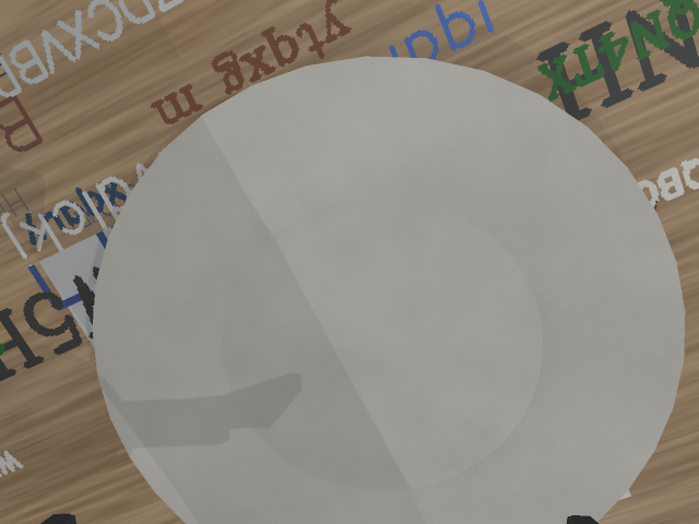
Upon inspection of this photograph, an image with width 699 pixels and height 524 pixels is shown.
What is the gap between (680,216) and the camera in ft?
0.659

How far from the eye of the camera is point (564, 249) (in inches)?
7.74

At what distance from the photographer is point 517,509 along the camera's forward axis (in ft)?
0.746

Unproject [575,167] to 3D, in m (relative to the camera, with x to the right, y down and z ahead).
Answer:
(0.079, -0.033, 0.185)

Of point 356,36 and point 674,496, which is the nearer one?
point 356,36

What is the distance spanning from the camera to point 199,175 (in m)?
0.194

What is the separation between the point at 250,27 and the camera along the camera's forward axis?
0.627 feet

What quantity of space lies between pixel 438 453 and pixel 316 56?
0.559ft

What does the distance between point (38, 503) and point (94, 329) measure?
0.363 feet

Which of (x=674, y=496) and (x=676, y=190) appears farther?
(x=674, y=496)

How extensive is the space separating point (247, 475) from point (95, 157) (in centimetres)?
14.8

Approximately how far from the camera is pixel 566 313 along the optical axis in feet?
0.677

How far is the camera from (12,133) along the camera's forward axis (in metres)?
0.207

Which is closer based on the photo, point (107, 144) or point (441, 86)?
point (441, 86)

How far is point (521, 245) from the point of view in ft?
0.660

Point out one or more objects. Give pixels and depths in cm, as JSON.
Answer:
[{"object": "plate", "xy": [388, 307], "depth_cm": 21.3}]

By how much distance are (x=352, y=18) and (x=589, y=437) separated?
187 mm

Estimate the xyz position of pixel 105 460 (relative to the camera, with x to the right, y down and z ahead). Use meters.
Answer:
(-0.113, 0.092, 0.246)
